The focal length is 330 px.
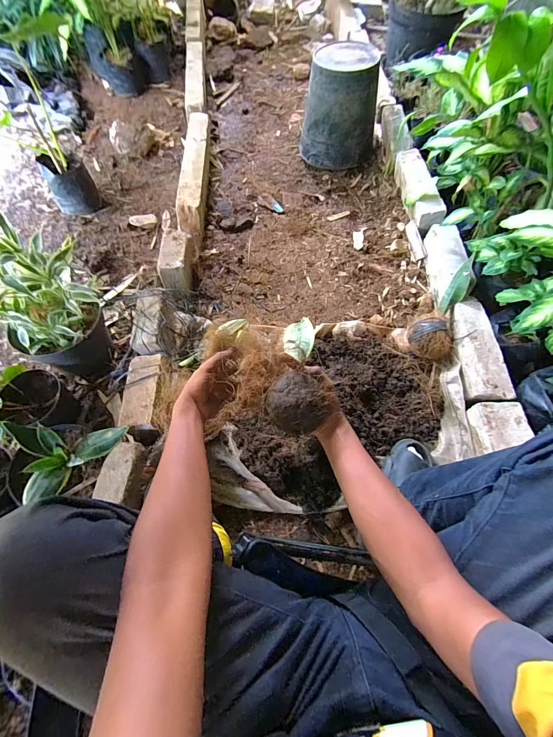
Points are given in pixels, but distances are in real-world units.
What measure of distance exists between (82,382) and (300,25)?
8.123ft

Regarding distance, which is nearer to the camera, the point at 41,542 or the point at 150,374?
the point at 41,542

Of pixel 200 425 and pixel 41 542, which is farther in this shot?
pixel 200 425

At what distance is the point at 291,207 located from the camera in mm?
1295

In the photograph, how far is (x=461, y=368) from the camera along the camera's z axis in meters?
0.86

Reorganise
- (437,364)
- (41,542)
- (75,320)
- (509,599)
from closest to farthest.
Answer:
(41,542)
(509,599)
(75,320)
(437,364)

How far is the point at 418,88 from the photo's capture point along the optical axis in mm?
1642

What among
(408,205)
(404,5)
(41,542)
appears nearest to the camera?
(41,542)

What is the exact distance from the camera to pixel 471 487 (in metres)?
0.46

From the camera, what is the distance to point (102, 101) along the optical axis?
1664 millimetres

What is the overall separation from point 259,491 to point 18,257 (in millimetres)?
699

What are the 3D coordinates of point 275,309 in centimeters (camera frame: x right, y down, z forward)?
(-0.3, -19.3, 106.0)

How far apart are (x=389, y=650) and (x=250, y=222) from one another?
4.150 ft

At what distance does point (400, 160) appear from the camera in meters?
1.23

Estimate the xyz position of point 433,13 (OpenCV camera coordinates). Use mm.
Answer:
(753, -1699, 1561)

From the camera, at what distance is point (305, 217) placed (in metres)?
1.28

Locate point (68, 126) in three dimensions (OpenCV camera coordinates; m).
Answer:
(-0.939, -1.093, 1.468)

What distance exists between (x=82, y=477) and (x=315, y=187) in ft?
4.38

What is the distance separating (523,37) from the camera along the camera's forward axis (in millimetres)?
497

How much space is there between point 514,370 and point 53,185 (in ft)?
5.19

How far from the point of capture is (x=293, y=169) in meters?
1.42

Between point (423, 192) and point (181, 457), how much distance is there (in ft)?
3.78
